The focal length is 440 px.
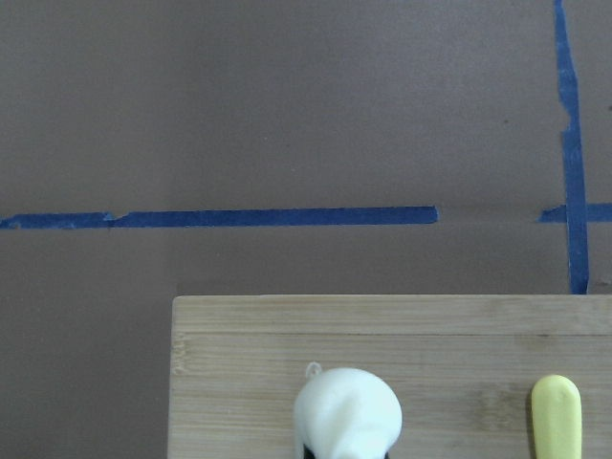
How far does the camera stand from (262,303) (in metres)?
0.241

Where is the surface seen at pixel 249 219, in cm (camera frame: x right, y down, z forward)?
(-3.5, -0.5, 26.5)

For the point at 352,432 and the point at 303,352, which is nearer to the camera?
the point at 352,432

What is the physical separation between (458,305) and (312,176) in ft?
0.356

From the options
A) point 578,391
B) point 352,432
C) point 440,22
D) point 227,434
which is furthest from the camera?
point 440,22

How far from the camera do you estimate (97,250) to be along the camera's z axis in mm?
276

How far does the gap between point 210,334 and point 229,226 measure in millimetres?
64

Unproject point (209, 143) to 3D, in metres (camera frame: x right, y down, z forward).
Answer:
(-0.060, -0.052, 0.274)

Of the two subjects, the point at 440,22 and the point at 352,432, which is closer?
the point at 352,432

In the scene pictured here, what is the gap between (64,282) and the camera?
276 millimetres

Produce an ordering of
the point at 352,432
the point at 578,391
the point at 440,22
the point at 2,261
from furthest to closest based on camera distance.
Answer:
1. the point at 2,261
2. the point at 440,22
3. the point at 578,391
4. the point at 352,432

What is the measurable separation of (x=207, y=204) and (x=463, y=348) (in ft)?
0.543

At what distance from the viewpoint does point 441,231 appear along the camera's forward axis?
0.248m

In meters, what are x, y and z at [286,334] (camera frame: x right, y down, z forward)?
(-0.011, 0.057, 0.237)

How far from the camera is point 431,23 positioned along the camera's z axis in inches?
10.33

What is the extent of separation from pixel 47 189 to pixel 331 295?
0.197 meters

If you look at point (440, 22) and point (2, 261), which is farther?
point (2, 261)

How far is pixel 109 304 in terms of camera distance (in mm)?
271

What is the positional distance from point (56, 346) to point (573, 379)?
0.290 meters

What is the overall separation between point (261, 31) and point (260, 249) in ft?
0.450

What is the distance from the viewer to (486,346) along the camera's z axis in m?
0.222

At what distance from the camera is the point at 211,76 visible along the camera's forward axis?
279 mm

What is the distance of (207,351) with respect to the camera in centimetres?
24.2
